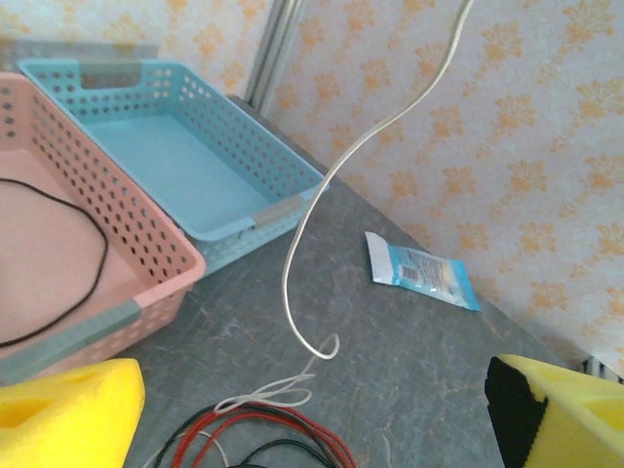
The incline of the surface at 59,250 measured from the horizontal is 1°.
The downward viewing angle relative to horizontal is 37°.
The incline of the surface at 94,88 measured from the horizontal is 80°.
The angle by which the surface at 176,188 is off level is 1°.
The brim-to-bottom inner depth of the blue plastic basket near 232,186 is 0.081 m.
